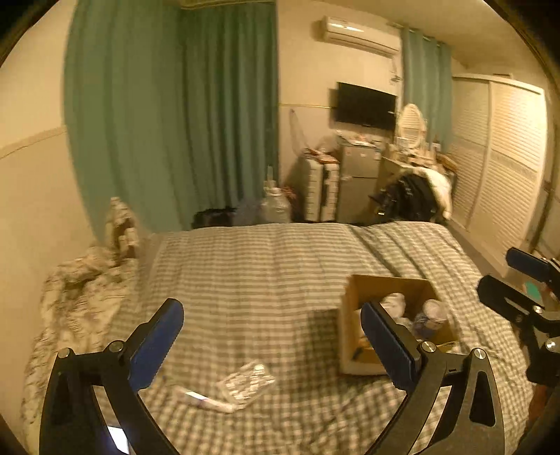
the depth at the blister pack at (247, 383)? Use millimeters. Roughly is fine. 341
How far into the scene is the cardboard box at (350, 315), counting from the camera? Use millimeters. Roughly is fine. 353
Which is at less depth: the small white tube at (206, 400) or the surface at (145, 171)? small white tube at (206, 400)
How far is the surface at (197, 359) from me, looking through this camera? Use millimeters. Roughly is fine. 370
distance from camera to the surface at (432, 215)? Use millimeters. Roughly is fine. 1140
